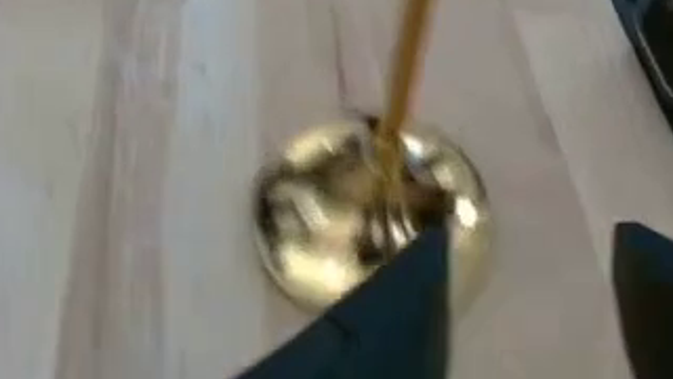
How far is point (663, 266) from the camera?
0.267 ft

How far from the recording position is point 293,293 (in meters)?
0.180

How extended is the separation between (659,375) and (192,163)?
147 mm

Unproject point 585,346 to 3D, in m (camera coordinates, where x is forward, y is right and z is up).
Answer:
(0.175, 0.066, -0.042)

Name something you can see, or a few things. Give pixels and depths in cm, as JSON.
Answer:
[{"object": "holder", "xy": [369, 207], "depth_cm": 18.1}]

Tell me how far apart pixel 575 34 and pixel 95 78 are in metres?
0.163

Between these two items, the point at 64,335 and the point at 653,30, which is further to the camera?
the point at 653,30

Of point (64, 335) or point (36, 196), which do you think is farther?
point (36, 196)

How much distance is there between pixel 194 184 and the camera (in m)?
0.199

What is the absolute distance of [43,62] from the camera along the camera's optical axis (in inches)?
8.69

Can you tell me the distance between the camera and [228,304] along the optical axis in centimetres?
18.0

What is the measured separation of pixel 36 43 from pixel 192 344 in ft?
0.368

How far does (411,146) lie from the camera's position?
0.193 metres

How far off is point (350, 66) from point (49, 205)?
0.095m

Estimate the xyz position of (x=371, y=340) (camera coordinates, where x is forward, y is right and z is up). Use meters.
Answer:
(0.070, 0.004, -0.015)

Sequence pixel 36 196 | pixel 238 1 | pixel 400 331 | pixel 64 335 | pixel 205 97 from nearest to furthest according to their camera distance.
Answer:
pixel 400 331, pixel 64 335, pixel 36 196, pixel 205 97, pixel 238 1

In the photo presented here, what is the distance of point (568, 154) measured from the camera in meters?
0.209

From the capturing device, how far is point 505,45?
9.27 inches
